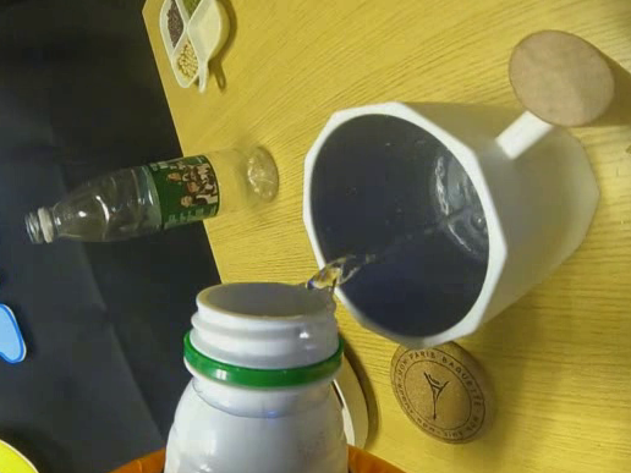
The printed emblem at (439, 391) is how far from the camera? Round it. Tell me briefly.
The depth is 10 inches.
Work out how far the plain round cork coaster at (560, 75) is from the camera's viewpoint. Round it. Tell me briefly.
It's 2 inches away.
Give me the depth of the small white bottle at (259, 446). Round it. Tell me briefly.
Its depth is about 3 inches.
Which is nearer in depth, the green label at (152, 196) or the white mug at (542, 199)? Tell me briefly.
That's the white mug.
